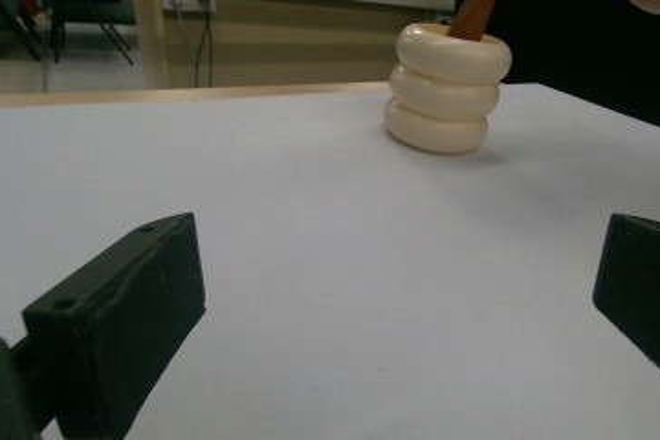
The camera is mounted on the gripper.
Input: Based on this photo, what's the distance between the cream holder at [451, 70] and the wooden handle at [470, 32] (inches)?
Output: 1.7in or so.
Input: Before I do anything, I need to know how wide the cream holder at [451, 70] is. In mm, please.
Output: Around 97mm across.
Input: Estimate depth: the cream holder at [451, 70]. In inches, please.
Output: Around 12.9in.
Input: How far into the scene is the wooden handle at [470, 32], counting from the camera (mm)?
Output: Around 341mm.
